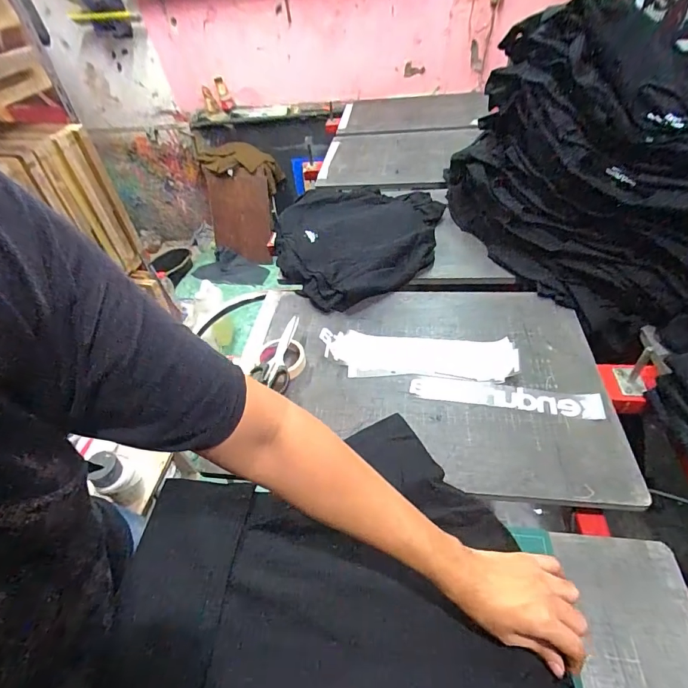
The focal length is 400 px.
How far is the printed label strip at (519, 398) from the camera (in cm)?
67.1
